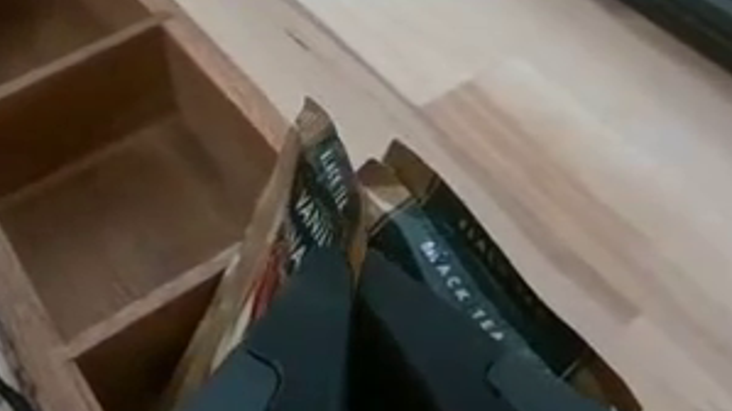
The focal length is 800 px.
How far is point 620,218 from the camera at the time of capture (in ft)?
0.803

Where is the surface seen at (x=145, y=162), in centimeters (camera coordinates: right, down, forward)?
(-6.7, -1.3, 23.6)

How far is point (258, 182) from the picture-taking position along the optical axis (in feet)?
0.684

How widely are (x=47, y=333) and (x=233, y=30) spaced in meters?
0.156

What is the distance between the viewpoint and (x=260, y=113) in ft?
0.645

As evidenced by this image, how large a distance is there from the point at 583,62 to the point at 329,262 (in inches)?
8.10

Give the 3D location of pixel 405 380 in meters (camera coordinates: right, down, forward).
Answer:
(0.003, 0.016, 0.078)

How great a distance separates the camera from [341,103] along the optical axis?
0.874 feet

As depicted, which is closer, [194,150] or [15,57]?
[194,150]

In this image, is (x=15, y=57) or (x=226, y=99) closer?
(x=226, y=99)

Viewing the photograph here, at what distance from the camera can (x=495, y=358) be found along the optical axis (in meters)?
0.076

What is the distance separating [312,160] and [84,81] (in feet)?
0.367

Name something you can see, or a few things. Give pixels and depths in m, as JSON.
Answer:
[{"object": "tea sachet", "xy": [326, 223], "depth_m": 0.121}]

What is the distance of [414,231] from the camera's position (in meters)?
0.150

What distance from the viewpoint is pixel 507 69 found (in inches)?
11.00

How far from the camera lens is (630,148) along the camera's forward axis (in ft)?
0.857

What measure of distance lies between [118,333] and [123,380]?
0.054 ft

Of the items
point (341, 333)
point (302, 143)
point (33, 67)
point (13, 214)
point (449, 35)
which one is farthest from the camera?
point (449, 35)
